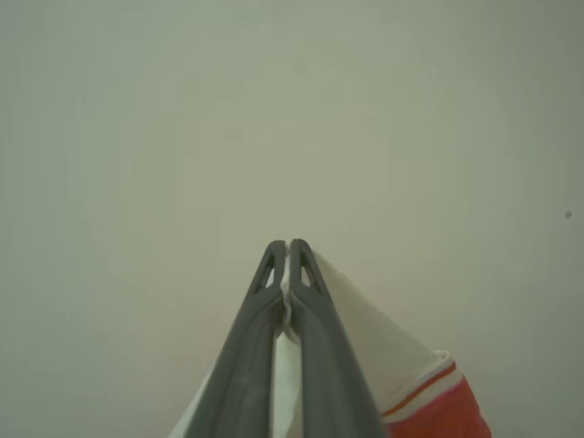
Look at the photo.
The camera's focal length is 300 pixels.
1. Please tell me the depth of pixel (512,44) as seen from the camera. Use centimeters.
Roughly 26.3cm.
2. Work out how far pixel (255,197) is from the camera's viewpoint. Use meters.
Roughly 0.366m.
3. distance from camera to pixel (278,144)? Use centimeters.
Roughly 34.5cm.
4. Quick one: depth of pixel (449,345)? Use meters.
Roughly 0.285m.
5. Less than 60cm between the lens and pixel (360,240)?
Yes.
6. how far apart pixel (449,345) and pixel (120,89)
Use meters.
Roughly 0.473m.
